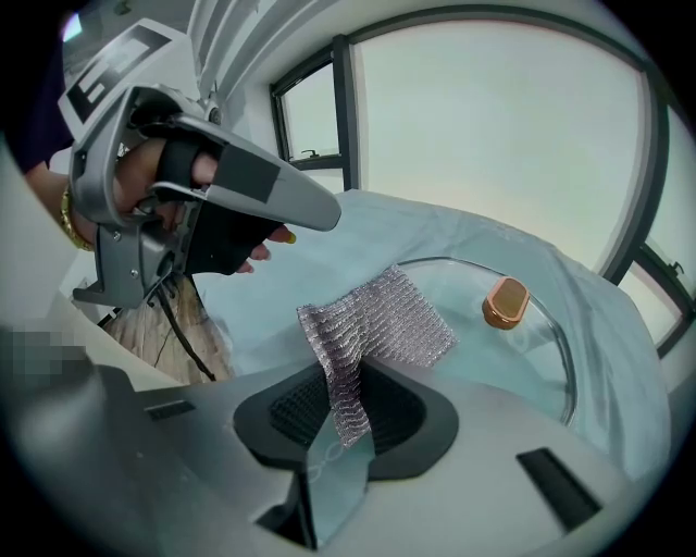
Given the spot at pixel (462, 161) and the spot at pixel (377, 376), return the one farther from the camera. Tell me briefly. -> The spot at pixel (462, 161).
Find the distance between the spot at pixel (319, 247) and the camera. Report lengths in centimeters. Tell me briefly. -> Depth: 34.2 cm.
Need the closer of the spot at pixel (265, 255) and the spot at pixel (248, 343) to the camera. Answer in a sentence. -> That would be the spot at pixel (265, 255).
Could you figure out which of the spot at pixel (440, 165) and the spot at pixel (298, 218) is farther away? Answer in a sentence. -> The spot at pixel (440, 165) is further away.
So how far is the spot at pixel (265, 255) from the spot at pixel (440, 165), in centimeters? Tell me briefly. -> Just about 101.3 cm.
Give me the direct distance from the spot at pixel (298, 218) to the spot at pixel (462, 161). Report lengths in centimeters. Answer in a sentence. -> I'd say 98.9 cm.
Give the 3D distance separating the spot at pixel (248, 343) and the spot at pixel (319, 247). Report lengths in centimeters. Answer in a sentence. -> It's about 22.9 cm.
